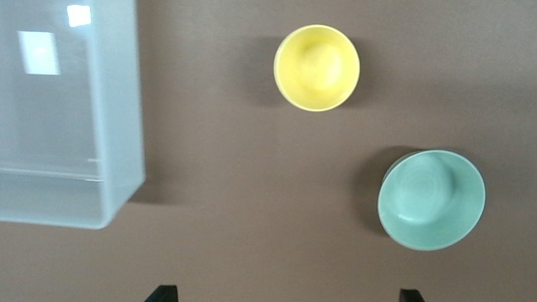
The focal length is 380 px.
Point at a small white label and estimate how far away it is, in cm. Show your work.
Position in the image: (40, 57)
Endpoints: (36, 32), (42, 73)
Size in pixels = √((42 − 36)² + (73 − 32)²) = 41 px
Real size ≈ 4.4 cm
Depth = focal length × real size / size in pixels = 380 × 4.4 / 41 = 40.8 cm
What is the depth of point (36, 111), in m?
0.43
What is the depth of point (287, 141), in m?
0.44
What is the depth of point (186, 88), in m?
0.42
